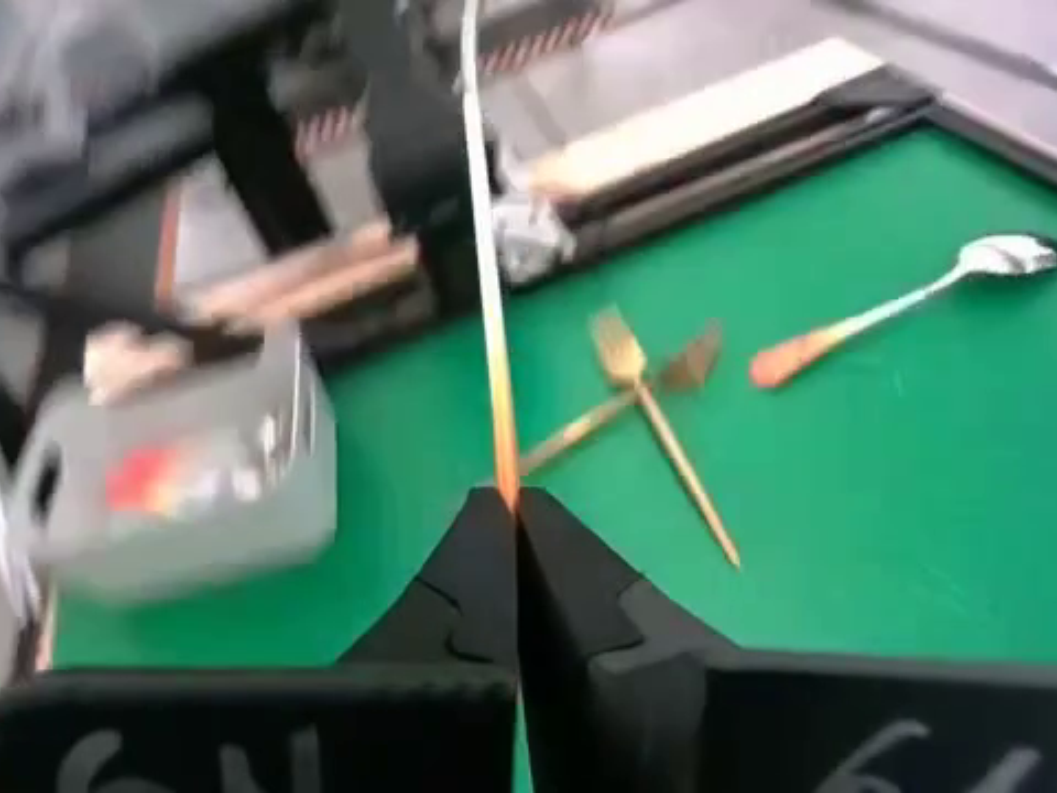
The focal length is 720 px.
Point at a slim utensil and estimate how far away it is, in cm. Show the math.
Position in the image: (1007, 254)
Opposite edges: (751, 366), (1051, 239)
Size in pixels = sqrt((1051 - 751)^2 + (366 - 239)^2) = 326 px
Physical size ≈ 19.0 cm
Depth = focal length * physical size / size in pixels = 720 * 19.0 / 326 = 42.0 cm
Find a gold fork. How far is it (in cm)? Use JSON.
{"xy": [615, 342], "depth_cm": 48.3}
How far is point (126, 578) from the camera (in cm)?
43.9
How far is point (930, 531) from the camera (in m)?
0.347
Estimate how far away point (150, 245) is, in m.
2.530
